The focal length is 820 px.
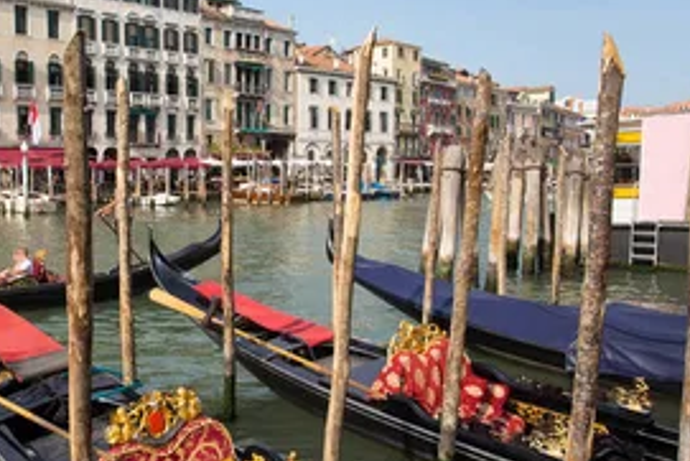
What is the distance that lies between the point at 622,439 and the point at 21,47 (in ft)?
92.7

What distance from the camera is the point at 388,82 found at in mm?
47757

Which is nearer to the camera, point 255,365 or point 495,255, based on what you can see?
point 255,365

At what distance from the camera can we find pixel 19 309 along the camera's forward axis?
34.1ft

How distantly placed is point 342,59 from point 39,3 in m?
22.9

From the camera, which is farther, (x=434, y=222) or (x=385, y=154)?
(x=385, y=154)

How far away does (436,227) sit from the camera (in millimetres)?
7699

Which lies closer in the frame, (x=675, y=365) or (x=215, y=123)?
(x=675, y=365)

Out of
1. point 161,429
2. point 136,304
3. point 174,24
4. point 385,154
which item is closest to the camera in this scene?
point 161,429

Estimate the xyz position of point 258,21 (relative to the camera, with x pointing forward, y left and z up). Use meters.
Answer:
(39.30, 4.21, 9.82)

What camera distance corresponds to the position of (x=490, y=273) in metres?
14.4

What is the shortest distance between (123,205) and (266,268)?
983 centimetres

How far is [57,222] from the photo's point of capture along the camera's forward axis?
2376cm

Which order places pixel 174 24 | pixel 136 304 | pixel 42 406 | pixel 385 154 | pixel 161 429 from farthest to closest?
pixel 385 154, pixel 174 24, pixel 136 304, pixel 42 406, pixel 161 429

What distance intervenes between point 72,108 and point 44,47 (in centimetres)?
2940

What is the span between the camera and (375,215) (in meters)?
32.2

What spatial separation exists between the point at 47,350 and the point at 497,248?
674 cm

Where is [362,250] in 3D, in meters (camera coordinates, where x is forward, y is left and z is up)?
(19.92, -0.34, -0.50)

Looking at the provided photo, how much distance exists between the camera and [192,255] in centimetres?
1137

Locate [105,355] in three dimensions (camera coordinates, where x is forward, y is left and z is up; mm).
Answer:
(8939, 2698, -1403)

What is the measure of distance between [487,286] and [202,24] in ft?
84.7

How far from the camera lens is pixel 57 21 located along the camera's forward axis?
30203 mm

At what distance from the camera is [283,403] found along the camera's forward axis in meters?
7.20
